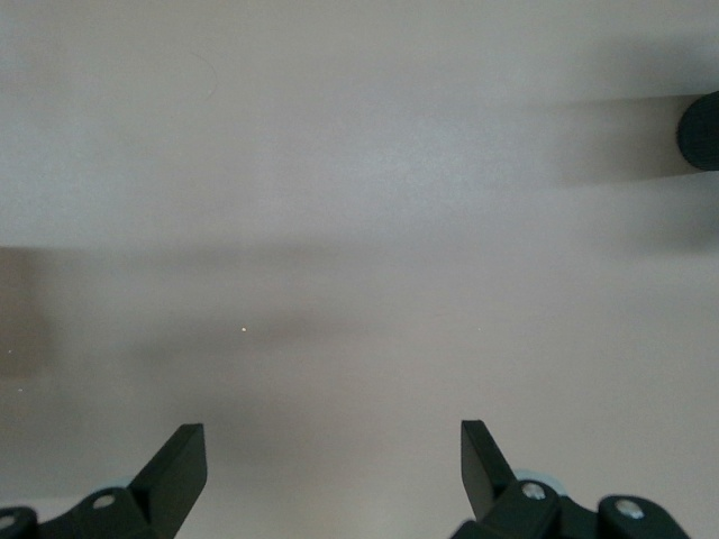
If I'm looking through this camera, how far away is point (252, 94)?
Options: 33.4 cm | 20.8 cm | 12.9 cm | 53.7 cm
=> 53.7 cm
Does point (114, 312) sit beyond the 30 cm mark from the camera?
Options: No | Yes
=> Yes
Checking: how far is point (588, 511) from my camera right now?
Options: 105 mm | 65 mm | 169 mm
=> 105 mm
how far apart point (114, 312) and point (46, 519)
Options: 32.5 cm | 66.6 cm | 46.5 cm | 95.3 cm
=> 32.5 cm
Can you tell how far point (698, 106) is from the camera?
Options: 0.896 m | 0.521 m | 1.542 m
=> 0.521 m
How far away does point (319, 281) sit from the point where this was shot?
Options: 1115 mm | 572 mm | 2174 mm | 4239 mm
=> 572 mm
